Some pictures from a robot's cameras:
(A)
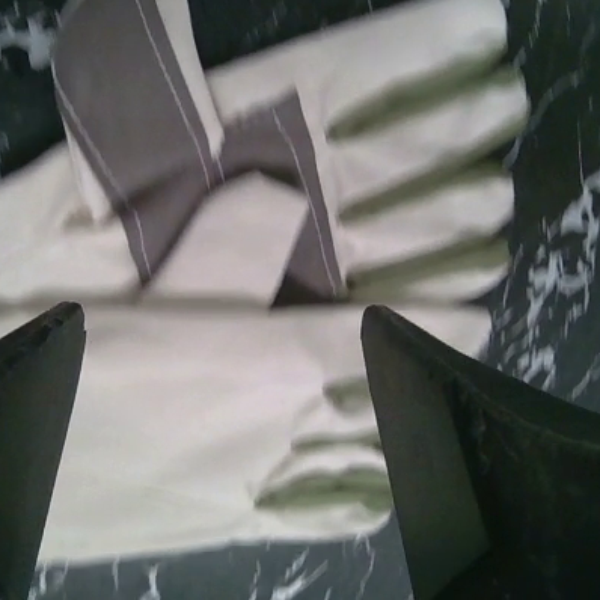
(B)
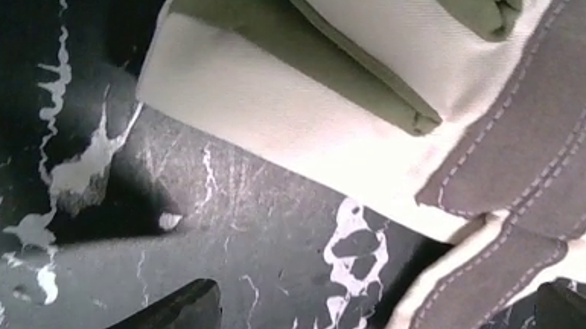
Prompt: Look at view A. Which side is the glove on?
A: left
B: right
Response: A

